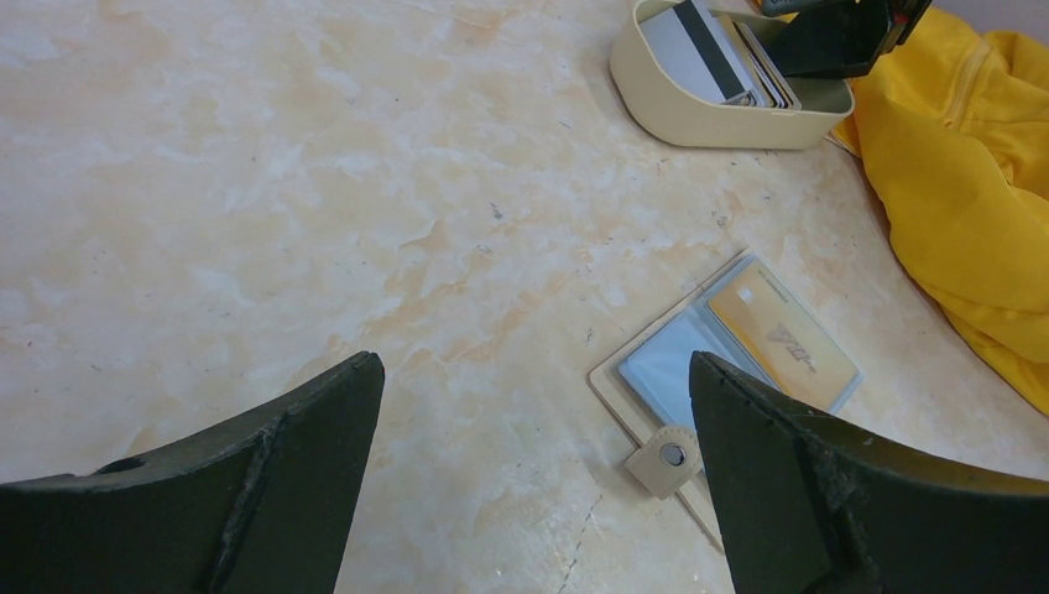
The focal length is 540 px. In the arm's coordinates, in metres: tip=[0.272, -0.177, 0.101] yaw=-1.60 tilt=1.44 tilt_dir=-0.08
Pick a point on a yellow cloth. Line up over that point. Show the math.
Yellow cloth: at (965, 187)
Going straight down, the gripper lands at: (465, 453)
Offset right in the image ≈ 0.320 m
Offset up in the image ≈ 0.190 m
Image right, in the arm's axes = (cos(yaw), sin(yaw)) = (cos(-1.60), sin(-1.60)) = (-0.029, -1.000)
Image up, in the arm's axes = (-sin(yaw), cos(yaw)) = (1.000, -0.029)
Move = offset right × image right + offset up × image up = 0.320 × (-0.029, -1.000) + 0.190 × (1.000, -0.029) = (0.181, -0.326) m
Target = tip + move = (0.272, -0.177) + (0.181, -0.326) = (0.453, -0.503) m
Length of the move = √(0.181² + (-0.326)²) = 0.373 m
Lined up before moving (within 0.02 m)? 0.373 ≥ 0.02, so no
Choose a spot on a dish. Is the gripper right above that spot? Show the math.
Dish: at (718, 123)
Going straight down, the gripper lands at: (465, 453)
Offset right in the image ≈ 0.147 m
Offset up in the image ≈ 0.218 m
Image right, in the arm's axes = (cos(yaw), sin(yaw)) = (cos(-1.60), sin(-1.60)) = (-0.029, -1.000)
Image up, in the arm's axes = (-sin(yaw), cos(yaw)) = (1.000, -0.029)
Move = offset right × image right + offset up × image up = 0.147 × (-0.029, -1.000) + 0.218 × (1.000, -0.029) = (0.214, -0.153) m
Target = tip + move = (0.272, -0.177) + (0.214, -0.153) = (0.486, -0.330) m
Length of the move = √(0.214² + (-0.153)²) = 0.263 m
Lined up (within 0.02 m)? 0.263 ≥ 0.02, so no
